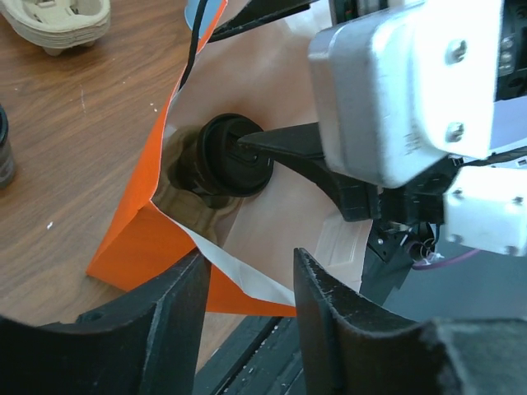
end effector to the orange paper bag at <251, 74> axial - 0.21 metres
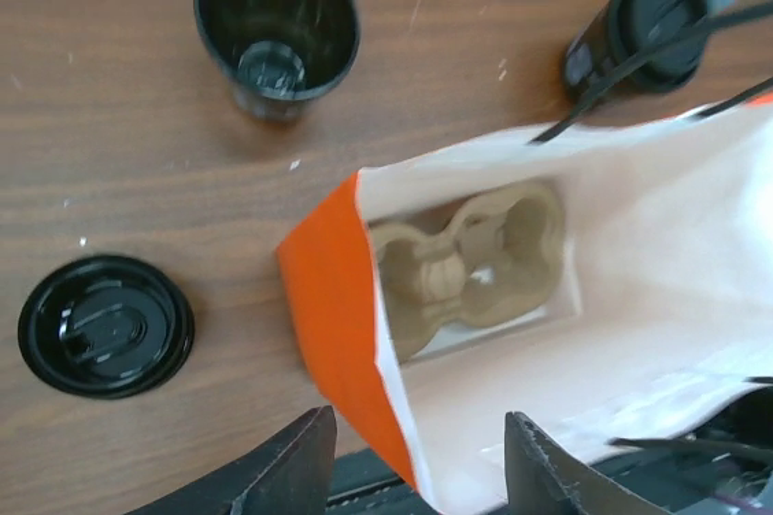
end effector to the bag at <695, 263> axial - 0.15 metres
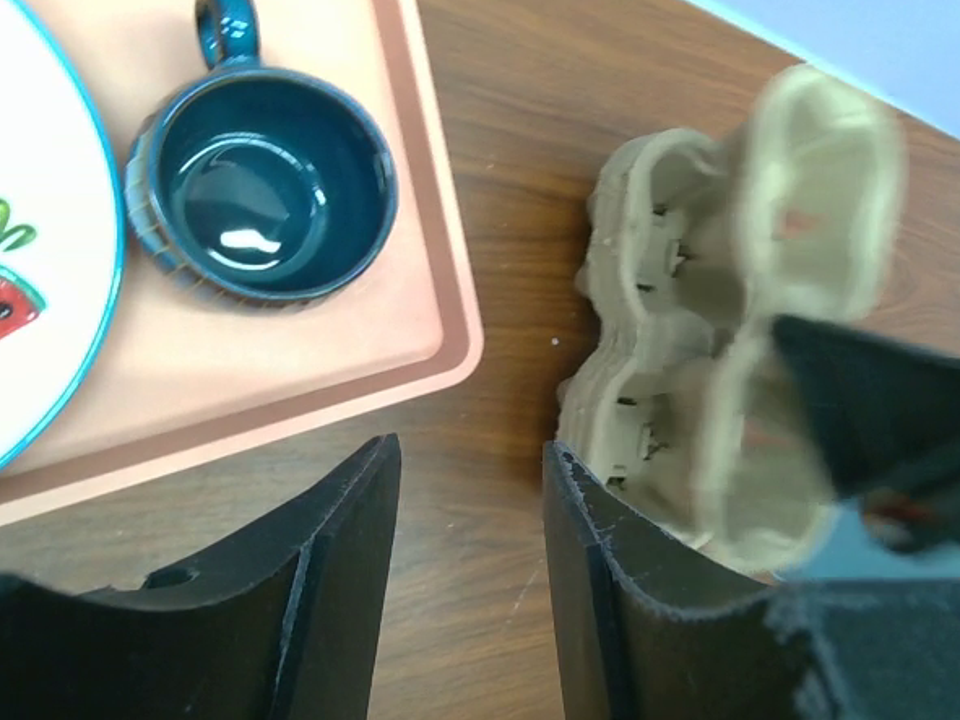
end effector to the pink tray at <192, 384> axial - 0.08 metres
